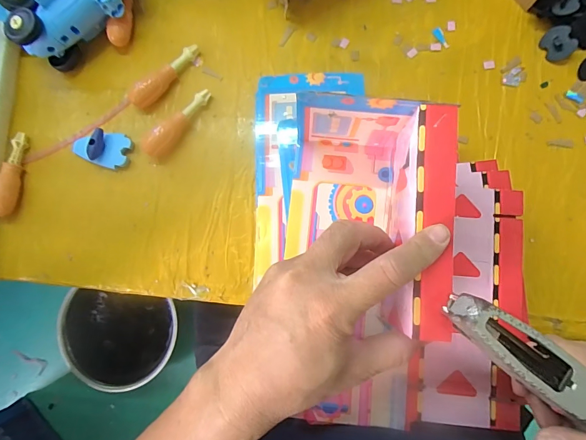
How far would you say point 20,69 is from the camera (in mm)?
416

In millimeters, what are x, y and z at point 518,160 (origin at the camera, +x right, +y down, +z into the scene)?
(234, -61, 362)

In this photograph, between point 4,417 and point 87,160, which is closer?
point 87,160

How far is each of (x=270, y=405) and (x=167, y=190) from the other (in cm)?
26.9

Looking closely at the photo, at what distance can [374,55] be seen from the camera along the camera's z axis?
39.0 cm

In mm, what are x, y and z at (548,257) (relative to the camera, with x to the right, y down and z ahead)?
(256, 38, 350)

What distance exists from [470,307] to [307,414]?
18.8 cm

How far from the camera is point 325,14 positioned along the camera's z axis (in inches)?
15.81

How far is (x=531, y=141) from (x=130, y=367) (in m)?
1.085

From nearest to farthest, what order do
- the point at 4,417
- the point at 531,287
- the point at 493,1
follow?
the point at 531,287
the point at 493,1
the point at 4,417

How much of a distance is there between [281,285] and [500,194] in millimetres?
221

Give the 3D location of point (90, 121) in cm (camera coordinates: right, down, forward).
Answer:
(-23.6, -11.5, 40.8)

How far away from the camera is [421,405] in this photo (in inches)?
11.55

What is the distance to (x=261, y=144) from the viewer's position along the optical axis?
14.02 inches

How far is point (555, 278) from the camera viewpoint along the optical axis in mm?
347

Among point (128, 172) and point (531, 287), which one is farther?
point (128, 172)

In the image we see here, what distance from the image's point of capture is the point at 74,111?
40.7 cm

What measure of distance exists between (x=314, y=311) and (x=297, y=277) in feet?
0.073

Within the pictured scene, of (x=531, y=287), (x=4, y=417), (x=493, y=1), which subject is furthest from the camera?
(x=4, y=417)

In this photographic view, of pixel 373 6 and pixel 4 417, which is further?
pixel 4 417

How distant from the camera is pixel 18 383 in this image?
1.091m

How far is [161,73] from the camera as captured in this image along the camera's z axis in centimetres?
38.8
